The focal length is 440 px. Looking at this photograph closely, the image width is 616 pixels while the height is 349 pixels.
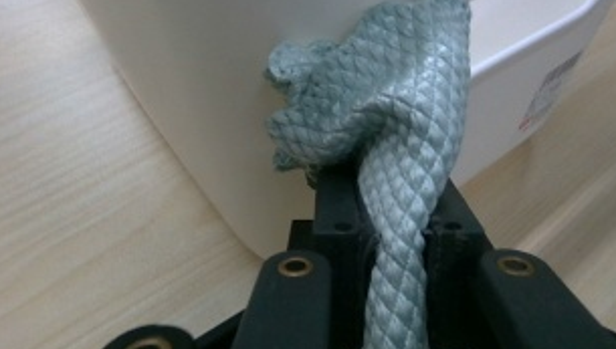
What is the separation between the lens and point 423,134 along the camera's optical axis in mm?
82

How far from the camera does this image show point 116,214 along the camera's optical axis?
20.3 centimetres

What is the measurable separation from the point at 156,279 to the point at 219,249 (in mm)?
27

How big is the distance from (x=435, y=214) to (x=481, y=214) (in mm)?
122

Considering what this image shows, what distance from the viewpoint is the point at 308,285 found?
67 mm

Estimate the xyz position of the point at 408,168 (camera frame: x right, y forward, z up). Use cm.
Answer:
(2.0, 8.3, 0.1)

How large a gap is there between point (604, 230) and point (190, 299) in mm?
177

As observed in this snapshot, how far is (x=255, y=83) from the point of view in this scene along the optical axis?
0.086 metres

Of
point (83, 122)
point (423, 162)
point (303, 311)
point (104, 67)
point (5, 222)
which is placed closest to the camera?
point (303, 311)

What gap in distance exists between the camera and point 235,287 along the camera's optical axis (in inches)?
6.99

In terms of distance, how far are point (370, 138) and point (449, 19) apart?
2.9 centimetres

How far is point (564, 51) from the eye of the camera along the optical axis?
0.156 m

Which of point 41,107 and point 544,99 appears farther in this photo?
point 41,107

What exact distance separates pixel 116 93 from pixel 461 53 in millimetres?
220

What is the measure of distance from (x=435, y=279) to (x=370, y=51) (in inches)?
1.72

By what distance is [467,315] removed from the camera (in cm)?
7.6

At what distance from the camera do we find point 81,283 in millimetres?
183

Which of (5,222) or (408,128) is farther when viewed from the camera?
(5,222)

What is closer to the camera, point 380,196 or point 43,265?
point 380,196

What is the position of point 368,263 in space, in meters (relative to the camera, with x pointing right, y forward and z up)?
(0.011, 0.081, -0.016)

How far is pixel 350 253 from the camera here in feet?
0.251

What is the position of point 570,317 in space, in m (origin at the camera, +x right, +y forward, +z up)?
(0.035, 0.056, -0.019)

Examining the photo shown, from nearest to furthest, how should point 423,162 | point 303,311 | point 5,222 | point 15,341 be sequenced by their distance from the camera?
point 303,311 → point 423,162 → point 15,341 → point 5,222
